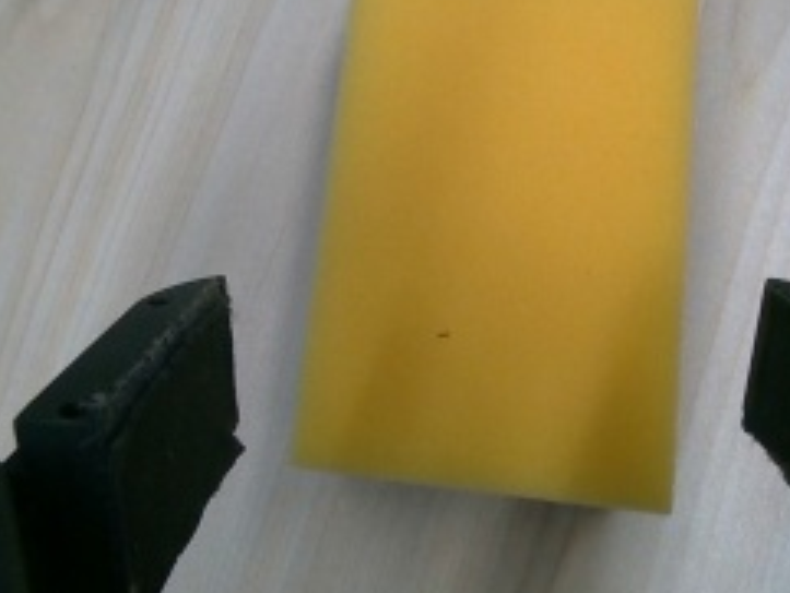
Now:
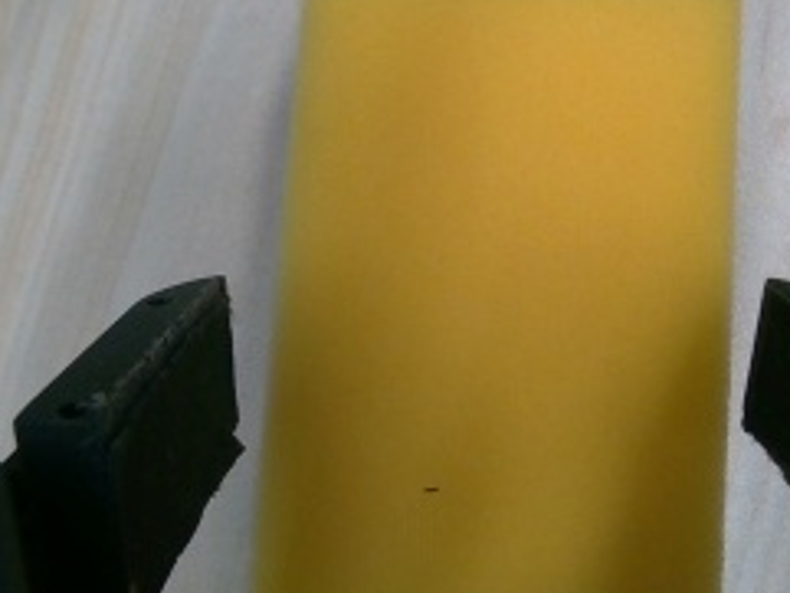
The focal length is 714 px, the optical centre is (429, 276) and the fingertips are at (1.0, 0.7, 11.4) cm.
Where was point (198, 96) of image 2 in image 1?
[265, 58]
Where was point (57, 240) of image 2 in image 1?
[145, 170]
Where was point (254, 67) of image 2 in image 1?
[312, 37]
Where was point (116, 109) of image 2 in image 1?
[198, 66]
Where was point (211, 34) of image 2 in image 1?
[278, 9]
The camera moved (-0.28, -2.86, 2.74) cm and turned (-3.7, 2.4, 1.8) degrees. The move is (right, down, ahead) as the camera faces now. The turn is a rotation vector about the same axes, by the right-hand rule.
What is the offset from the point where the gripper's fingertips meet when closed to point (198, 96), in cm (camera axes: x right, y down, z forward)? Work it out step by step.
In image 1: (265, 58)
Lens distortion: small
Without the rotation = (265, 58) rotated by (3.7, -2.4, -1.8) degrees = (221, 10)
Parallax in y = 10 − 96 = -86 px
Pixels from centre = 10 − 276 = -266 px
Depth = (focal length × move down − pixels from centre × move ahead) ÷ parallax = (714 × (-2.86) − (-266) × 2.74) ÷ (-86) = (-2042.04 − (-728.84)) ÷ (-86) = -1313.2 ÷ (-86) = 15.3 cm
Right of the camera = (x − centre x) × depth ÷ focal length = (198 − 429) × 15.3 ÷ 714 = -5.0 cm
Down from the camera = (y − centre y) × depth ÷ focal length = (96 − 276) × 15.3 ÷ 714 = -3.9 cm
From the fingertips = (right, down, depth) − fingertips = (-5.0, -3.9, 15.3) − (1.0, 0.7, 11.4) = (-6.0, -4.6, 3.9) cm
If I closed now, would that point be between the fingertips? no
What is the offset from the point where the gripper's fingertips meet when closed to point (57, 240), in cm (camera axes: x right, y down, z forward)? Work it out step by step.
In image 1: (145, 170)
Lens distortion: small
Without the rotation = (145, 170) rotated by (3.7, -2.4, -1.8) degrees = (102, 130)
Parallax in y = 130 − 240 = -110 px
Pixels from centre = 130 − 276 = -146 px
Depth = (focal length × move down − pixels from centre × move ahead) ÷ parallax = (714 × (-2.86) − (-146) × 2.74) ÷ (-110) = (-2042.04 − (-400.04)) ÷ (-110) = -1642 ÷ (-110) = 14.9 cm
Right of the camera = (x − centre x) × depth ÷ focal length = (57 − 429) × 14.9 ÷ 714 = -7.8 cm
Down from the camera = (y − centre y) × depth ÷ focal length = (240 − 276) × 14.9 ÷ 714 = -0.8 cm
From the fingertips = (right, down, depth) − fingertips = (-7.8, -0.8, 14.9) − (1.0, 0.7, 11.4) = (-8.8, -1.5, 3.5) cm
If I closed now, would that point be between the fingertips? no
